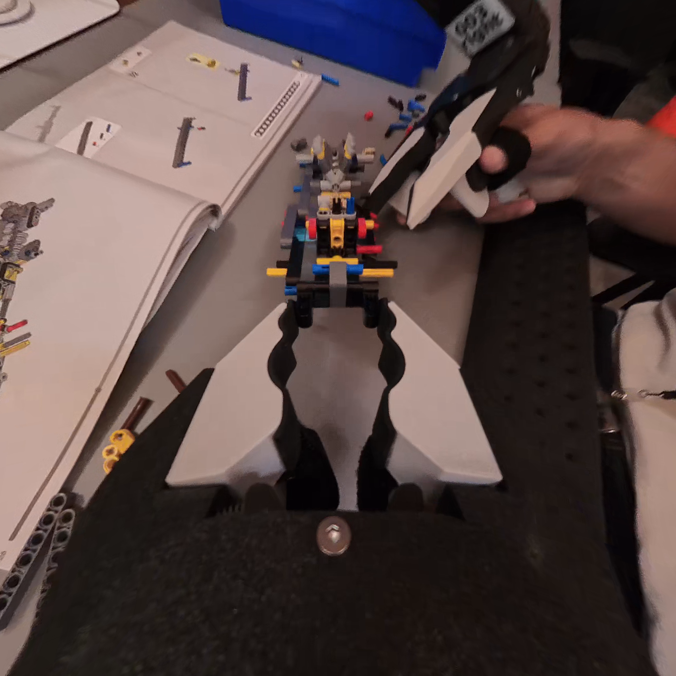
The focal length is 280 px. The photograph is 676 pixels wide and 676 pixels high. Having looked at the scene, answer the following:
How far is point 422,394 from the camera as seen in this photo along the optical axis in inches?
3.32

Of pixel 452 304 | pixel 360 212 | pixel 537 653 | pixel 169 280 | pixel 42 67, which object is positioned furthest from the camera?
pixel 42 67

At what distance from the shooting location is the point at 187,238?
0.675 feet

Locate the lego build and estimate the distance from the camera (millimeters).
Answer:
(331, 234), 154 millimeters

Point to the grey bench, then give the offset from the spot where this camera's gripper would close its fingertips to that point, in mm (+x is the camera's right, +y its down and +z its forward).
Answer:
[234, 292], offset (-79, -20, 63)

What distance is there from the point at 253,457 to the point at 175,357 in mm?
152

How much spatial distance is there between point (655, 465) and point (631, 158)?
255 mm

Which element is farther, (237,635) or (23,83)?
(23,83)

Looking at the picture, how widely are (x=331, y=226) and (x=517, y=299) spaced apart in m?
0.175

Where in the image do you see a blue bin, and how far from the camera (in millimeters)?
(329, 29), 354 millimeters

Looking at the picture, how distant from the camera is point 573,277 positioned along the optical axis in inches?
10.12

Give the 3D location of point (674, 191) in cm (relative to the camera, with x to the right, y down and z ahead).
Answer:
(30.5, -13.3, 25.7)

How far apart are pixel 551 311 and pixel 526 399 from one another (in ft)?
0.291

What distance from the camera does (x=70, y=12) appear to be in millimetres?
318

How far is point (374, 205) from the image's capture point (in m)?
0.234

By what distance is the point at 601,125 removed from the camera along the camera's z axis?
22.2cm

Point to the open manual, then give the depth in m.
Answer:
(110,205), 0.207 m

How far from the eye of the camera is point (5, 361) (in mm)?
166

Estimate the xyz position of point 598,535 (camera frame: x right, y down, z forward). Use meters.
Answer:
(0.153, 0.116, 0.167)

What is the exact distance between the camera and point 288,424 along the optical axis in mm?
75
